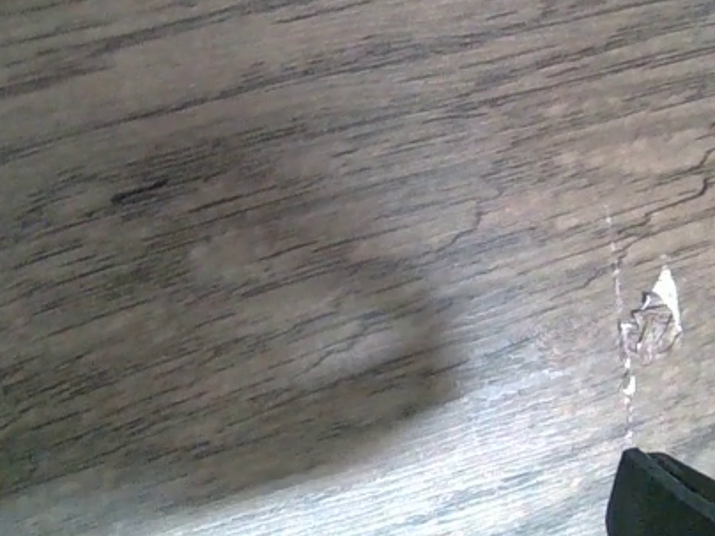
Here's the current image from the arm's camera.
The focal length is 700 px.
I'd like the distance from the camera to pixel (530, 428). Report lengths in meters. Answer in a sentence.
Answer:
From the lens, pixel (530, 428) is about 0.124 m away.
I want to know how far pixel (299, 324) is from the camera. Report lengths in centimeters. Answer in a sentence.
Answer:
The camera is separated from pixel (299, 324) by 10.7 cm.
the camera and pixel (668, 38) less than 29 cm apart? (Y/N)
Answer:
Y
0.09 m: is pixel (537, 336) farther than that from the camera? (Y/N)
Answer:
Y
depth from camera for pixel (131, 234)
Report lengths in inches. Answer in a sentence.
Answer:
Pixel (131, 234) has a depth from the camera of 3.8 in.
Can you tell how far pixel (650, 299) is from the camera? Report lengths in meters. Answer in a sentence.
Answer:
The distance between the lens and pixel (650, 299) is 0.128 m.
